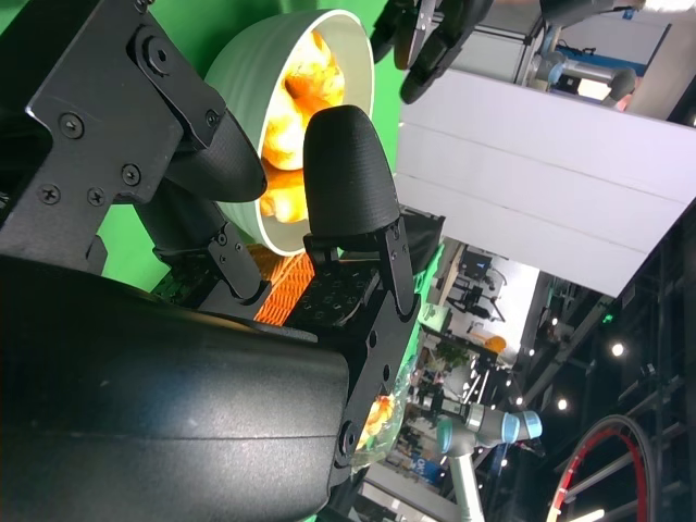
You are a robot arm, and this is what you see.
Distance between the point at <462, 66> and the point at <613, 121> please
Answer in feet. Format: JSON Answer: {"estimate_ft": 2.8}
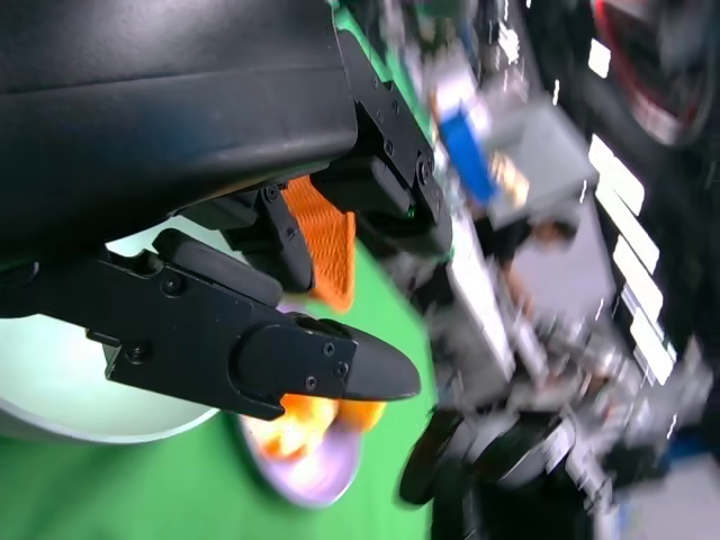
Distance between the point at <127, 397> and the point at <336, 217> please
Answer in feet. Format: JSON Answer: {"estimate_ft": 1.2}
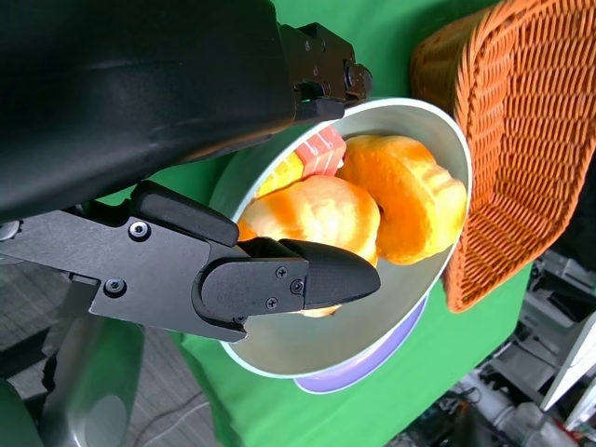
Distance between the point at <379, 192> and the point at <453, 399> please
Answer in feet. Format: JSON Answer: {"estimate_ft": 10.5}
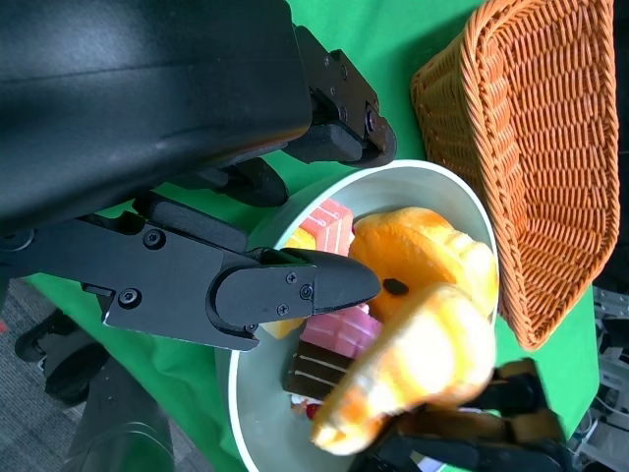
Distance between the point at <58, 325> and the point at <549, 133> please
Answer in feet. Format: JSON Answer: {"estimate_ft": 2.8}
